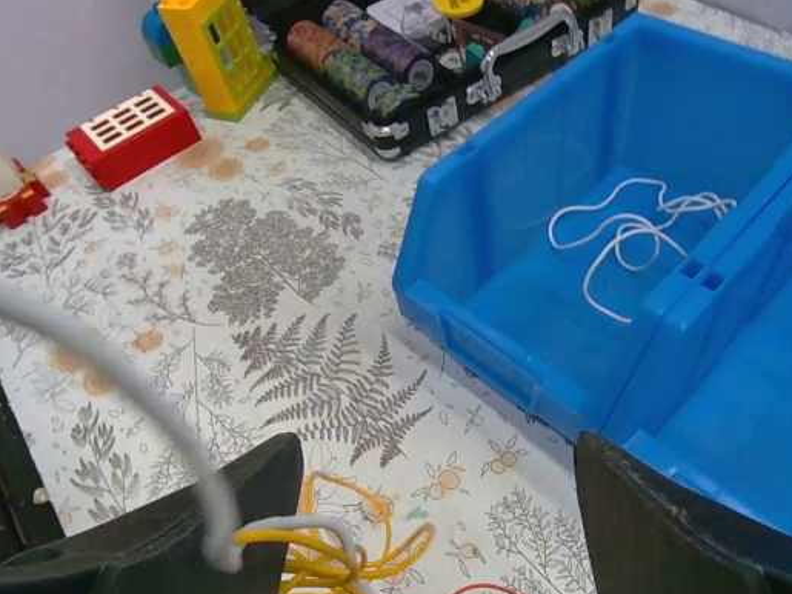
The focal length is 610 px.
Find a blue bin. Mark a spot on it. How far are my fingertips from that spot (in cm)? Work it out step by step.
Where the fingertips would meet: pixel (436, 449), depth ≈ 14.9 cm
Blue bin: pixel (672, 103), depth ≈ 40.0 cm
Ahead = object depth - fingertip depth = 40.0 - 14.9 = 25.1 cm
Right of the fingertips ≈ 15.6 cm
Down from the fingertips ≈ -19.8 cm
Straight-line distance = sqrt(ahead^2 + right^2 + down^2) = sqrt(25.1^2 + 15.6^2 + (-19.8)^2) = 35.6 cm
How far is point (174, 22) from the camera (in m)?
0.497
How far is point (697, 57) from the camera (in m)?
0.368
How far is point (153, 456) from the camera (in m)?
0.382
